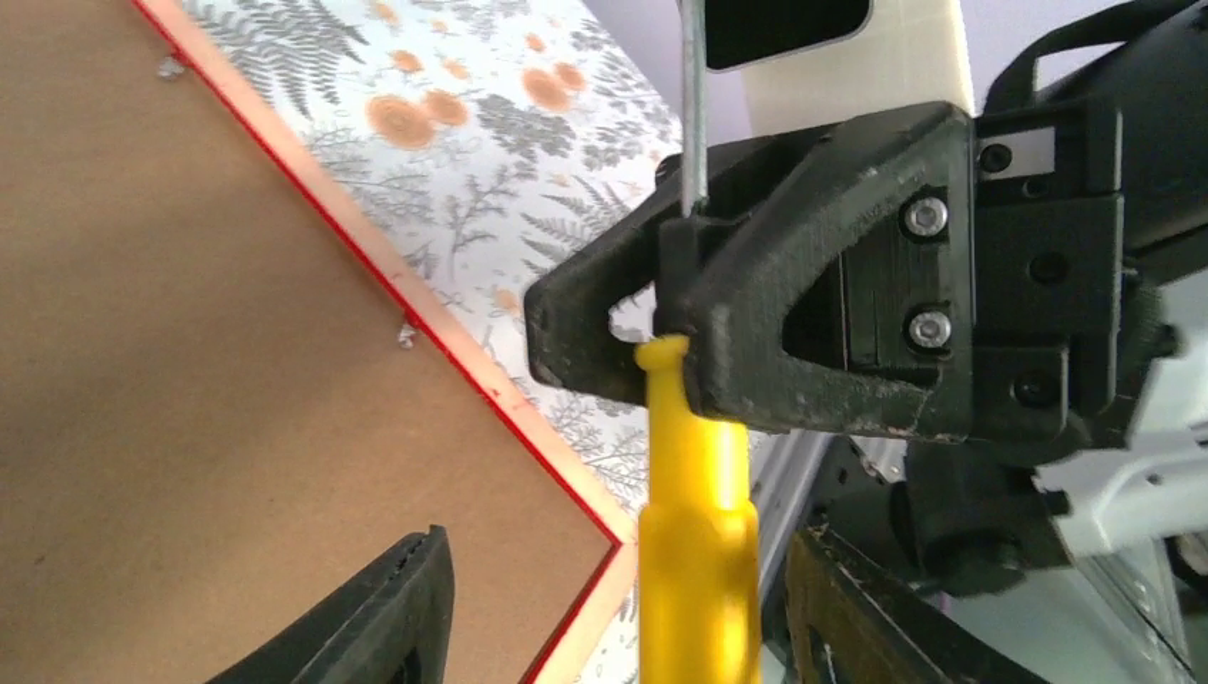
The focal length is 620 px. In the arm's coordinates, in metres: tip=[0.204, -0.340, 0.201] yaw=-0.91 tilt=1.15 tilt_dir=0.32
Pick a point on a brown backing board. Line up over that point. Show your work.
Brown backing board: at (237, 442)
Spot straight below the gripper: (618, 563)
Gap right in the image ≈ -0.050 m
Gap up in the image ≈ 0.074 m
Image right, in the arm's axes = (cos(yaw), sin(yaw)) = (cos(-0.91), sin(-0.91)) = (0.614, -0.790)
Image up, in the arm's axes = (-sin(yaw), cos(yaw)) = (0.790, 0.614)
Move = gap right × image right + gap up × image up = -0.050 × (0.614, -0.790) + 0.074 × (0.790, 0.614) = (0.028, 0.085) m
Target = tip + move = (0.204, -0.340) + (0.028, 0.085) = (0.232, -0.255) m
Length of the move = √(0.028² + 0.085²) = 0.089 m
Lined up before moving (within 0.02 m)? 0.089 ≥ 0.02, so no
